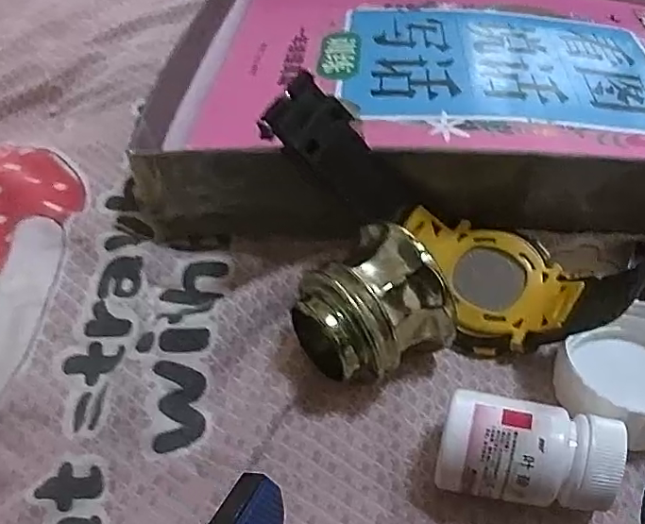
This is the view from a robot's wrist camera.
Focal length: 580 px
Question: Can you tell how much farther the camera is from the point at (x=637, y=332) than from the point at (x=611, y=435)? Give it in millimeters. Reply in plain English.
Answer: Relative to the point at (x=611, y=435), the point at (x=637, y=332) is further back by 40 millimetres.

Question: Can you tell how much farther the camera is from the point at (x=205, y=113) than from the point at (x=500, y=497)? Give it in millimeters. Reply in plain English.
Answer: Relative to the point at (x=500, y=497), the point at (x=205, y=113) is further back by 114 millimetres.

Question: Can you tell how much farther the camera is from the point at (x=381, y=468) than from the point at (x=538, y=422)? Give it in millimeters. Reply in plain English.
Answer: Relative to the point at (x=538, y=422), the point at (x=381, y=468) is further back by 21 millimetres.

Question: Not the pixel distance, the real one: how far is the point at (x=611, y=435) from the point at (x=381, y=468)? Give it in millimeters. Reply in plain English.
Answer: Measured in 3D, the distance from the point at (x=611, y=435) to the point at (x=381, y=468) is 62 millimetres.

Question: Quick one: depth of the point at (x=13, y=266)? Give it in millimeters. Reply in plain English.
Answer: The point at (x=13, y=266) sits 195 millimetres from the camera.

